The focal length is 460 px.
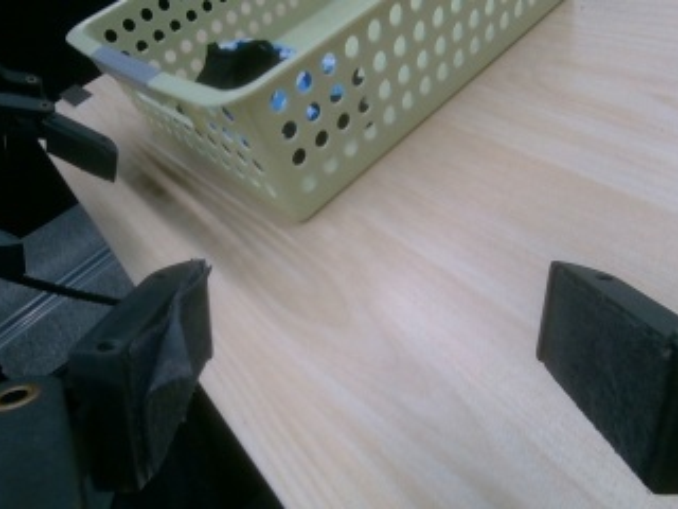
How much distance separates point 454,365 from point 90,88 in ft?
1.46

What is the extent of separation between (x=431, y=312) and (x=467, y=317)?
0.048 ft

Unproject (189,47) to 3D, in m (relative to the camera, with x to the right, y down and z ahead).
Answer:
(-0.115, -0.159, 0.351)

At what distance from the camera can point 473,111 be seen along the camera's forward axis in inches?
10.53

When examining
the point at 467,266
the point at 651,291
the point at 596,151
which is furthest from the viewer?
the point at 596,151

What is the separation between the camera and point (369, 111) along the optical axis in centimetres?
23.6

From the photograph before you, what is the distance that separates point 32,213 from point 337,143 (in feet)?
4.75

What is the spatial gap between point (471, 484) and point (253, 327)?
0.11 metres

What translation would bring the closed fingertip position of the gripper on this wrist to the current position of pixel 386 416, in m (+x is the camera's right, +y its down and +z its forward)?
(0.010, 0.053, 0.057)

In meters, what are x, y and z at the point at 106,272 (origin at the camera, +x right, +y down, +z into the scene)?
(-0.620, 0.048, 1.218)

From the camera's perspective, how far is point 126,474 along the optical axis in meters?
0.07

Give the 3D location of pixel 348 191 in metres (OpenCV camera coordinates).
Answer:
(0.005, -0.034, 0.253)

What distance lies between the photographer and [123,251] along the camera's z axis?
10.74 inches

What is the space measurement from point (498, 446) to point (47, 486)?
14.1 cm

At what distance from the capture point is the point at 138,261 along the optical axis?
26.4cm

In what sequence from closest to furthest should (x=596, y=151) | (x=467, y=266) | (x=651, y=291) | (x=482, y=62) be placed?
(x=651, y=291), (x=467, y=266), (x=596, y=151), (x=482, y=62)

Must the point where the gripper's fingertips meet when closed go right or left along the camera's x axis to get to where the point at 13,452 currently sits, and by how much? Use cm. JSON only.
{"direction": "left", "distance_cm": 4.4}

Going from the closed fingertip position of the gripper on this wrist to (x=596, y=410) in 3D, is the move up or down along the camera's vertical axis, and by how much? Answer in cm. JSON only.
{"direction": "down", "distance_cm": 2.2}

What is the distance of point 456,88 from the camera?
0.28 metres

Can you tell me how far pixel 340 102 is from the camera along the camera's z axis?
0.22m

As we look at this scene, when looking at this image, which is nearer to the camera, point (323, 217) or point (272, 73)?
point (272, 73)

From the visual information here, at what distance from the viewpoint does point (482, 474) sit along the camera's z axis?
14.9 centimetres

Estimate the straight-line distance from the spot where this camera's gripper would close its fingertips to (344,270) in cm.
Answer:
10.7

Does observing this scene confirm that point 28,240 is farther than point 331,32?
Yes

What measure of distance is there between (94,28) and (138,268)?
17.4 centimetres

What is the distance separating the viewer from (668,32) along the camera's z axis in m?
0.27
